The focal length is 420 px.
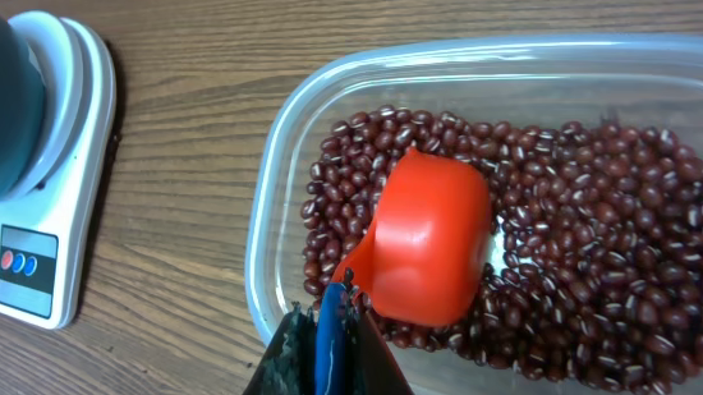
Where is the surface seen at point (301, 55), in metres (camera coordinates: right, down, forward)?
(-0.030, -0.085, 0.244)

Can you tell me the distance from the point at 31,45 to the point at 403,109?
282 mm

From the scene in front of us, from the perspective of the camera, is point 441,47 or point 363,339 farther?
point 441,47

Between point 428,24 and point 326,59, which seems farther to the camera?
point 326,59

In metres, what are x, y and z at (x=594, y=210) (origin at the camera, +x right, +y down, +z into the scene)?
(0.087, 0.004, 0.150)

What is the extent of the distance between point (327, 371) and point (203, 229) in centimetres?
19.7

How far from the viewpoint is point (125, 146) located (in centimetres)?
28.9

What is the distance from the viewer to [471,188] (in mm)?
142

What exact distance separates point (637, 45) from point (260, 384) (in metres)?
0.122

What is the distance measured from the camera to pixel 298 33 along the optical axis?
0.811ft

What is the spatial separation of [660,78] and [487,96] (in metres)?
0.049

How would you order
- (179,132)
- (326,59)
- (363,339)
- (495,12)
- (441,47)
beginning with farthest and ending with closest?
1. (179,132)
2. (326,59)
3. (495,12)
4. (441,47)
5. (363,339)

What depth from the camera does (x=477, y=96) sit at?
0.146 meters

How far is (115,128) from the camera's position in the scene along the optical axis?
11.66 inches

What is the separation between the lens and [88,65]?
277mm

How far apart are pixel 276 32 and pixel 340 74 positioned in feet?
0.433

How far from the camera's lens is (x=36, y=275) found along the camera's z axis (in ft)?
0.902

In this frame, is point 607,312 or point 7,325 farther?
point 7,325

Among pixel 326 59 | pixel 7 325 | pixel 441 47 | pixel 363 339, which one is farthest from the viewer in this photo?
pixel 7 325

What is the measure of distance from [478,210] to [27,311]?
0.305m

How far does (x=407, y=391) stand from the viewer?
6.1 cm

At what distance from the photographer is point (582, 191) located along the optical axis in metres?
0.152

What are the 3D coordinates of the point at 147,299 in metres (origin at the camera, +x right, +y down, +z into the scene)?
(-0.128, 0.064, 0.258)
